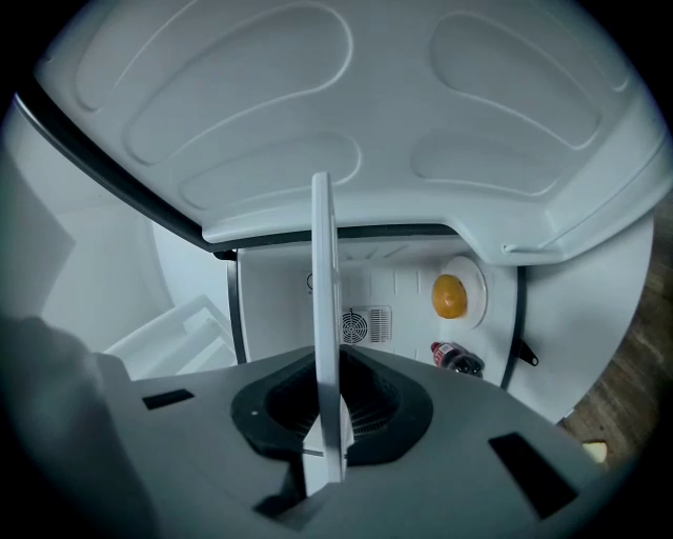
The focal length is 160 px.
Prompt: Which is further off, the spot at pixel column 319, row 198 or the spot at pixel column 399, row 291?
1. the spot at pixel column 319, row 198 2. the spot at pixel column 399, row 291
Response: 2

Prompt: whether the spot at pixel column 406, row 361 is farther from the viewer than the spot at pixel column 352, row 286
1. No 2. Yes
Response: 1

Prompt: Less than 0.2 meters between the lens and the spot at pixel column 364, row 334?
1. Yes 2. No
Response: 2

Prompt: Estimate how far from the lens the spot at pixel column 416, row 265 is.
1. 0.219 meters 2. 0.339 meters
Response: 2

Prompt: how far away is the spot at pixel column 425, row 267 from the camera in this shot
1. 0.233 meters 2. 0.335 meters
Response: 2

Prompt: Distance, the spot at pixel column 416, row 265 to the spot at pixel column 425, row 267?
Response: 0.020 meters

